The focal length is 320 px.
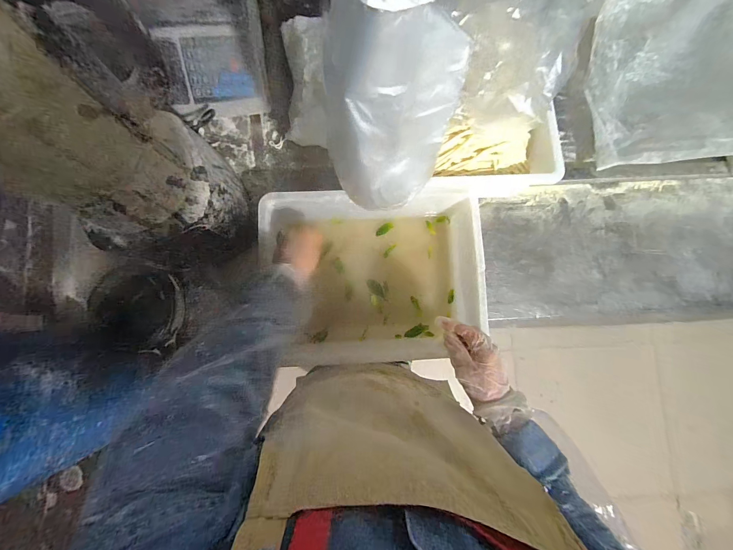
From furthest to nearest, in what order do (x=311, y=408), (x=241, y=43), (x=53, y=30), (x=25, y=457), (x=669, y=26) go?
(x=669, y=26) → (x=241, y=43) → (x=25, y=457) → (x=311, y=408) → (x=53, y=30)

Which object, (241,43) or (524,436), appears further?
(241,43)

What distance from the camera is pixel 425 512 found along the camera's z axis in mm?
213

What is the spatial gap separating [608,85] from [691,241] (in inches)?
13.94

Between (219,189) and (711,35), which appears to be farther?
(711,35)

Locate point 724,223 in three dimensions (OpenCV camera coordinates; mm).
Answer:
(734, -105, 647)

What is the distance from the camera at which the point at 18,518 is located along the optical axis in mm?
377

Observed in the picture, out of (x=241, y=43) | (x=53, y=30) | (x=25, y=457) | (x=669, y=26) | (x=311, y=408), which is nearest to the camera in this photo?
(x=53, y=30)

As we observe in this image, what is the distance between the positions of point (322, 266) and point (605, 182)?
1.878 ft

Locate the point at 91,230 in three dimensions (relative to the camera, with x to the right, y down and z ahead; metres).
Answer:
(-0.356, -0.057, 0.409)

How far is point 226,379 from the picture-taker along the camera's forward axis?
0.304 m

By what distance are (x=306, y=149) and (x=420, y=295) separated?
1.158ft

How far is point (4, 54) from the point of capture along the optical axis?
195mm

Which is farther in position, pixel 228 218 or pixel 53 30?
pixel 228 218

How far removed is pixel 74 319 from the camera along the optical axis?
1.940 feet

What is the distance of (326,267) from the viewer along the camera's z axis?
561 millimetres

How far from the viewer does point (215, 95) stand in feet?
1.863

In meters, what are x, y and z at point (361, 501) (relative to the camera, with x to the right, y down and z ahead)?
(-0.003, 0.151, 0.211)

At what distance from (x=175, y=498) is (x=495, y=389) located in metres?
0.325

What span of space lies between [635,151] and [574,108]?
146 mm

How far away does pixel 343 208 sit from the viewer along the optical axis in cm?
51.7

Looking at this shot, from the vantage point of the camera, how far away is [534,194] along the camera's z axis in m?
0.625

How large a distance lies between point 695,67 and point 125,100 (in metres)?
0.912
